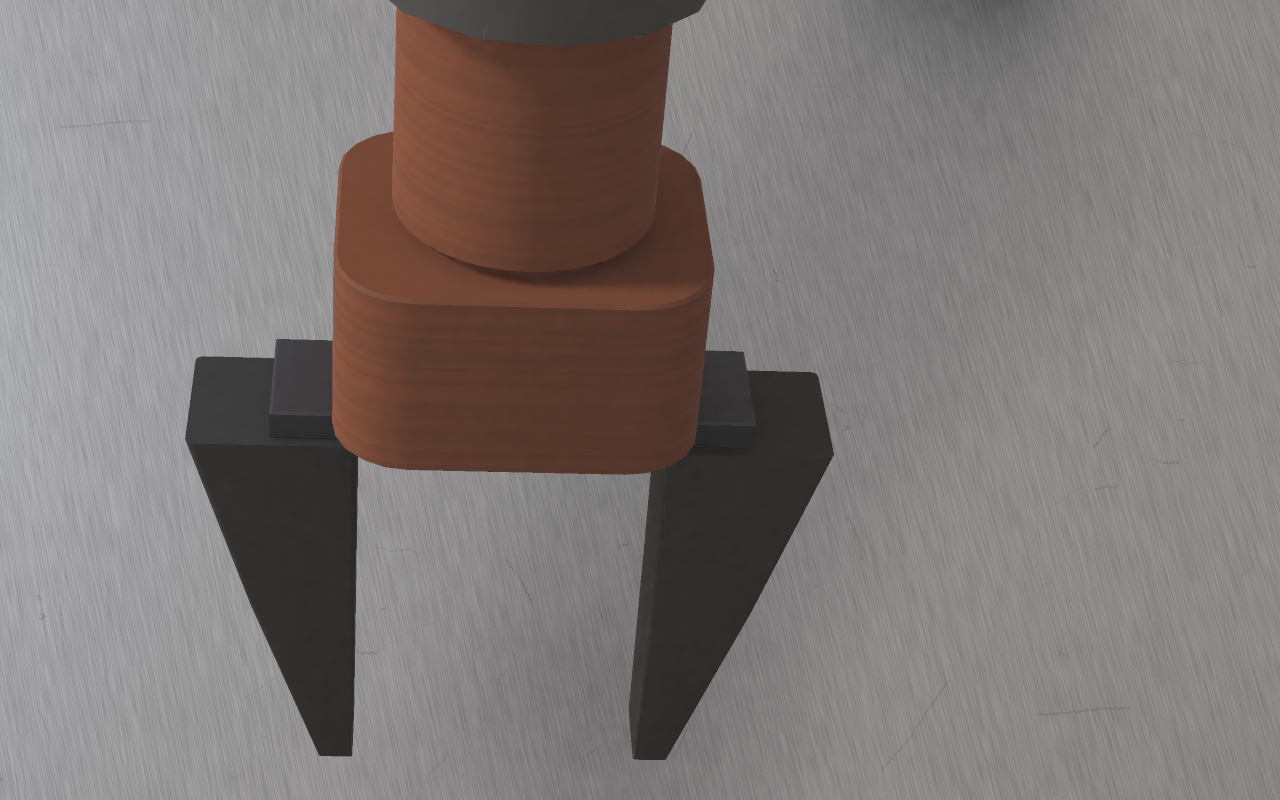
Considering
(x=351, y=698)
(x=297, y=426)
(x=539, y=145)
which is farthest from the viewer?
(x=351, y=698)

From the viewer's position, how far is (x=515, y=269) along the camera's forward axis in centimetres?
42.4

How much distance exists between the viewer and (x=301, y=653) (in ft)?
1.604

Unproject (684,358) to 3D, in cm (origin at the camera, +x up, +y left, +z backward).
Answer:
(0.7, -0.8, -43.5)

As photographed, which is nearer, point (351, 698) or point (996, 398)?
point (351, 698)

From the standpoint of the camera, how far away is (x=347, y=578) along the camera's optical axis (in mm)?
477

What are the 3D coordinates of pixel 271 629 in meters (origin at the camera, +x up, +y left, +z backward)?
(-0.044, 0.070, -0.484)

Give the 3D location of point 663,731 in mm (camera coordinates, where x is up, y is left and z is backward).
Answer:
(-66, -5, -509)

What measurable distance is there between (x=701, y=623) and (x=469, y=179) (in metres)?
0.115

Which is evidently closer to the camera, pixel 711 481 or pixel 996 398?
pixel 711 481

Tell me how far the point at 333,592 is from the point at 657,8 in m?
0.141

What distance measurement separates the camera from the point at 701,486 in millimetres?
467

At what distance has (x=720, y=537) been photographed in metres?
0.475

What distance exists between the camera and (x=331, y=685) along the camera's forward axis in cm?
49.5

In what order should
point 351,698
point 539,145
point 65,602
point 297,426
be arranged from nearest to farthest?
1. point 539,145
2. point 297,426
3. point 351,698
4. point 65,602

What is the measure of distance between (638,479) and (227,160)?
17.7 cm

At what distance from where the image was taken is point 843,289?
85.1 cm

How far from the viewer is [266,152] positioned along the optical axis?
864 millimetres

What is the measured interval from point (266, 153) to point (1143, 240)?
0.973 feet

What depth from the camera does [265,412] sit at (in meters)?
0.462

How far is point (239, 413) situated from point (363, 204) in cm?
4.7

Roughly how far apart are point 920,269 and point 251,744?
26.9 cm
